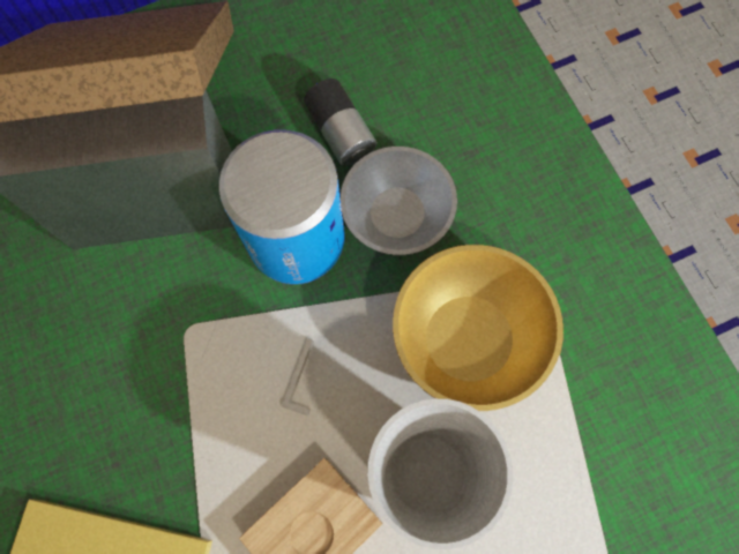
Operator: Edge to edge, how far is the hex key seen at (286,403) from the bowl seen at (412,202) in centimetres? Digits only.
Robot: 7.9
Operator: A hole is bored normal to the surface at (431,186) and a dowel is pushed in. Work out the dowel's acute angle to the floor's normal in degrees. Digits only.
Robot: 53
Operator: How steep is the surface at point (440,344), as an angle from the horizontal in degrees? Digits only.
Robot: 0
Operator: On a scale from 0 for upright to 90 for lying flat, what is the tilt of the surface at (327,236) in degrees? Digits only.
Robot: 0
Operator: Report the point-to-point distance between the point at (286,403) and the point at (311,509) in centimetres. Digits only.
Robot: 7.6
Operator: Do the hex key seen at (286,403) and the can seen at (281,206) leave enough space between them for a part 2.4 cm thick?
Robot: yes
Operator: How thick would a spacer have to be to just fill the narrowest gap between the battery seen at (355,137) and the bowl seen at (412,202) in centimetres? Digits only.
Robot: 1.0
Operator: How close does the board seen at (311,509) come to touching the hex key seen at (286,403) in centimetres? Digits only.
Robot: 3.2
